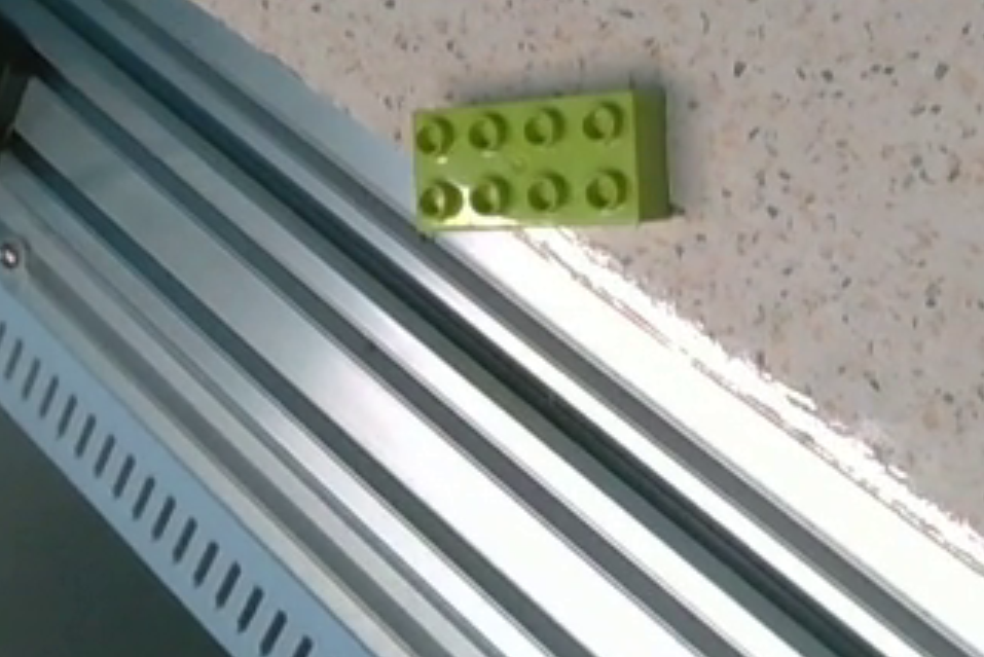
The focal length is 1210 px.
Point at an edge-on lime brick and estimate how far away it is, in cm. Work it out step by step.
Location: (547, 161)
Opposite edges: (416, 170), (666, 155)
Apparent size = √((666 − 416)² + (170 − 155)²) = 250 px
True size ≈ 6.5 cm
Depth = focal length × true size / apparent size = 1210 × 6.5 / 250 = 31.5 cm
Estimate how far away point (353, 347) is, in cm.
35.6
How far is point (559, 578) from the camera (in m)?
0.32
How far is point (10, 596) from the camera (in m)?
0.44
